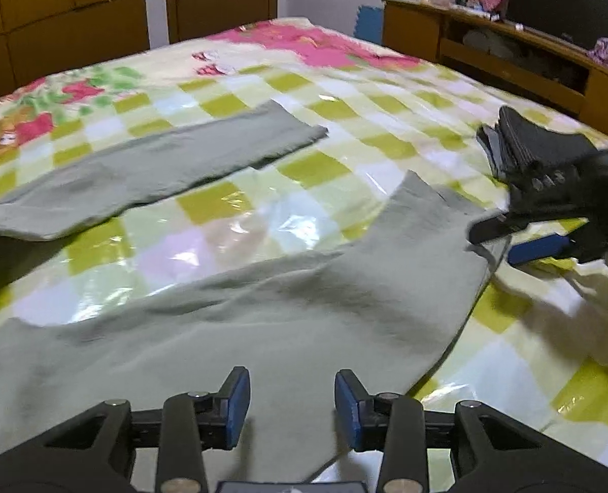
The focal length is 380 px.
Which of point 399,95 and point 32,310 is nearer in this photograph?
point 32,310

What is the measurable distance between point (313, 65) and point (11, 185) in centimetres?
66.8

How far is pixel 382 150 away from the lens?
43.0 cm

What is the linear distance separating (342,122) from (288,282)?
293mm

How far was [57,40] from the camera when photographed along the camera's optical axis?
160.4 cm

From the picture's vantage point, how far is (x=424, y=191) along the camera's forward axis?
36.3cm

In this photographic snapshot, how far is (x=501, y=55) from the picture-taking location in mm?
1200

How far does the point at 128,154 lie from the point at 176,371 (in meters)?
0.298

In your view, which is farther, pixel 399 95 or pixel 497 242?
pixel 399 95

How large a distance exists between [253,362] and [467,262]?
17.8 centimetres

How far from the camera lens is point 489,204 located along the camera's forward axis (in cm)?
36.6

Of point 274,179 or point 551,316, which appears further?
point 274,179

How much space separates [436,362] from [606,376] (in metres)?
0.137

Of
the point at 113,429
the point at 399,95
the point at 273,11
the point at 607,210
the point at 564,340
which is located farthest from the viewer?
the point at 273,11

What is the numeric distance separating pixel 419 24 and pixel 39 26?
1993 millimetres

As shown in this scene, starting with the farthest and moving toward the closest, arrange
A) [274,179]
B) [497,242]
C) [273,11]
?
[273,11] > [274,179] > [497,242]

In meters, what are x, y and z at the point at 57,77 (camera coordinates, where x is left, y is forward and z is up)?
(0.739, 0.900, 0.545)

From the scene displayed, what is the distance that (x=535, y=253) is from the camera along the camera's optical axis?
24.4cm

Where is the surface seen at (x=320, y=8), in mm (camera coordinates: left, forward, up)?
(-143, 2543, 1872)

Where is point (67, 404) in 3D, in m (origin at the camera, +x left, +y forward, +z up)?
(0.136, 0.173, -0.088)

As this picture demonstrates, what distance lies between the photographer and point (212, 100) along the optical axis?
1.776 ft

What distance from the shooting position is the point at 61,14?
1.528m

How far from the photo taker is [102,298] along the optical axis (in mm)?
243
